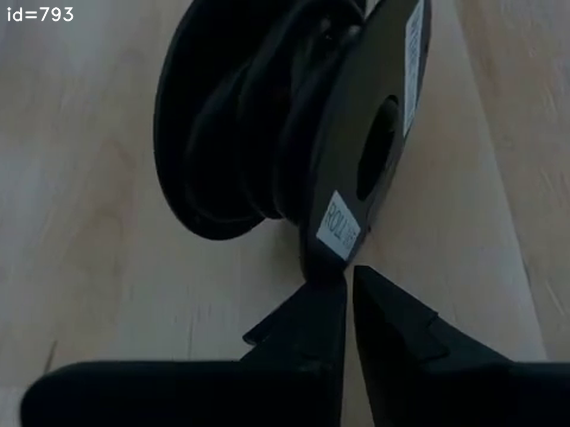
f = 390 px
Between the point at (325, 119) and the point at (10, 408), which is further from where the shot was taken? point at (10, 408)
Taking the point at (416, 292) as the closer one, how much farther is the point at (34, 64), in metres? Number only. 0.081
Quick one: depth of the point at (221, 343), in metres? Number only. 0.116
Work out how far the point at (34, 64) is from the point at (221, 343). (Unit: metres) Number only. 0.164
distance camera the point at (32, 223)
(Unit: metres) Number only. 0.151
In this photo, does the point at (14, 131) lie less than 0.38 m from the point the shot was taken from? Yes.
